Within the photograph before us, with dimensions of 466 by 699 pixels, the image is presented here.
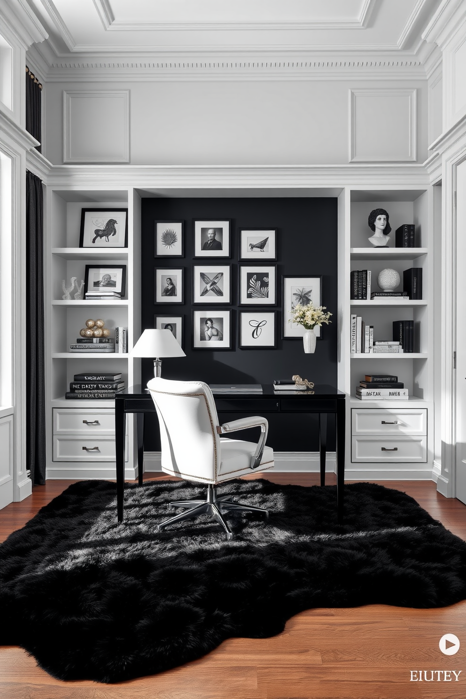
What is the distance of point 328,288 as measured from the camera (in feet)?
14.5

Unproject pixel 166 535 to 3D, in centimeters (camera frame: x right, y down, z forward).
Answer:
(-38, 107, 282)

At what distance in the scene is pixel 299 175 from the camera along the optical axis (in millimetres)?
4074

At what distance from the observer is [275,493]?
3.65m

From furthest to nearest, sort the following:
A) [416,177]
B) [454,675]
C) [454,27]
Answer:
[416,177] → [454,27] → [454,675]

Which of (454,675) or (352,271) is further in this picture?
(352,271)

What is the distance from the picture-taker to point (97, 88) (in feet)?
13.9

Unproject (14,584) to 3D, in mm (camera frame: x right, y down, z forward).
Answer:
(-994, 1068, 2230)

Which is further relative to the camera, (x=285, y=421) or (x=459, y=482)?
(x=285, y=421)

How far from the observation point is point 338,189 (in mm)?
4168

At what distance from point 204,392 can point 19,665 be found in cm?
141

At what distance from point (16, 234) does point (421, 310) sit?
11.0ft

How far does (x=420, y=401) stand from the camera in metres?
4.14

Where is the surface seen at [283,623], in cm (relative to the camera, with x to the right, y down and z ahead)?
(20, 111, 199)

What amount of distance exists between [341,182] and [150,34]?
75.5 inches

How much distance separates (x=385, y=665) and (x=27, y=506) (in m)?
2.63

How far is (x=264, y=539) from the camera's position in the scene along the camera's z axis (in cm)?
277

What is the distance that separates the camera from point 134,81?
4223 millimetres

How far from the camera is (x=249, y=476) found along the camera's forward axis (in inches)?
166

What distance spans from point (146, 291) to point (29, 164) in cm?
137

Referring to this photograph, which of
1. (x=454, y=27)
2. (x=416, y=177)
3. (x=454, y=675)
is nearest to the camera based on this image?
(x=454, y=675)

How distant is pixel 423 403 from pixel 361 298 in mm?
1027
